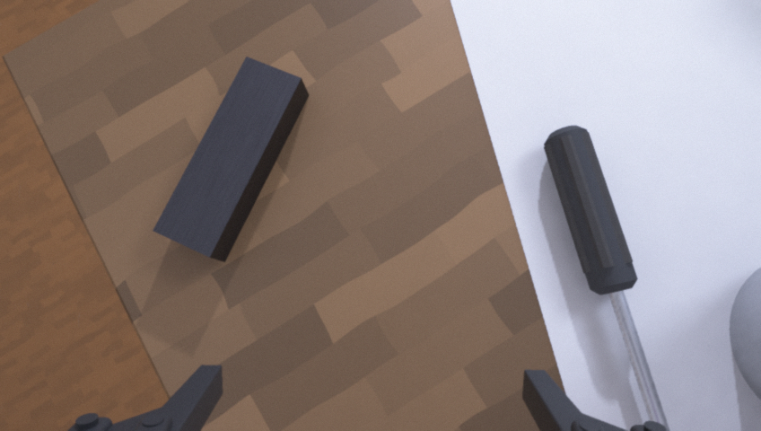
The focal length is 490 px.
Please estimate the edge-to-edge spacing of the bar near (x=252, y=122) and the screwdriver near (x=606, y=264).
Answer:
4.4 inches
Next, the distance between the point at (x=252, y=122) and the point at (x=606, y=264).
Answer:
6.3 inches
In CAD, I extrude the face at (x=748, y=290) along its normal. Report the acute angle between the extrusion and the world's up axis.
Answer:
81°
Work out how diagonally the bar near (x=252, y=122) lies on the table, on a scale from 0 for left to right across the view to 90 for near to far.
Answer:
66°
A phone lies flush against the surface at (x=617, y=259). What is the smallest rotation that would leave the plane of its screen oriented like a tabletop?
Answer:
7°
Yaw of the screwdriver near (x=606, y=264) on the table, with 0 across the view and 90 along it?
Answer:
77°
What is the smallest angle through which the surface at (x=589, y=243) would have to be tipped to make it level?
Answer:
53°
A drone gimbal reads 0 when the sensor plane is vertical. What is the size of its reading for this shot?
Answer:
77°
